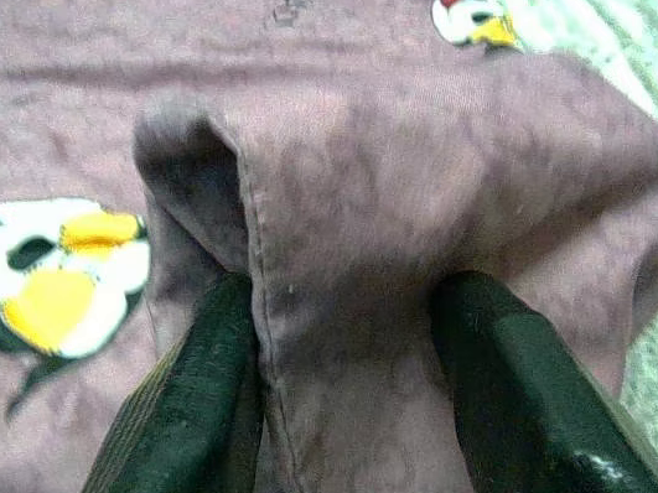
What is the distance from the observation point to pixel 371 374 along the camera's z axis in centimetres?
9.4

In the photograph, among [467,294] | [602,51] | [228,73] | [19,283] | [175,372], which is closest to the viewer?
[175,372]

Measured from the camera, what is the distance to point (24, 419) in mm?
137

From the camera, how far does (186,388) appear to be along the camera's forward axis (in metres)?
0.06

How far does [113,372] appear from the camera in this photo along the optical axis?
0.15 m

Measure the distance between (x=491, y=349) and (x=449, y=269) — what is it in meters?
0.03

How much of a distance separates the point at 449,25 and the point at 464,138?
1.091 ft

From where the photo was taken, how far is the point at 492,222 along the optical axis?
9.4 centimetres

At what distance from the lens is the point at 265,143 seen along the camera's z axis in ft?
0.21

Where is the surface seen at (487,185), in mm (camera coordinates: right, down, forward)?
(27, -11, 89)

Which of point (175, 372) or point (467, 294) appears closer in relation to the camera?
point (175, 372)

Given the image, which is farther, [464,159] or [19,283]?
[19,283]

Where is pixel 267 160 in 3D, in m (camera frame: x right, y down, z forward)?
(-0.008, -0.011, 0.065)

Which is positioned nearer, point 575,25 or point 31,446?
point 31,446

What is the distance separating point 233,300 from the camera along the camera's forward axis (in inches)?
3.00

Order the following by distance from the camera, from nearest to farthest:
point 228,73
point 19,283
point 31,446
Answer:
1. point 31,446
2. point 19,283
3. point 228,73

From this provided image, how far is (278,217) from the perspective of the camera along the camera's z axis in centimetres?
6.7

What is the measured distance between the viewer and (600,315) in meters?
0.11

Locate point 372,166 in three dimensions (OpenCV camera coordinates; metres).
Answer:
(0.006, -0.012, 0.076)

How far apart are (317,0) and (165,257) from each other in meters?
0.38

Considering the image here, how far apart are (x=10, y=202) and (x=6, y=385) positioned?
0.11 meters

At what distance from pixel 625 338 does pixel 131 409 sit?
0.10 m

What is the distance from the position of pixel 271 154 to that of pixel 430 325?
0.05 metres
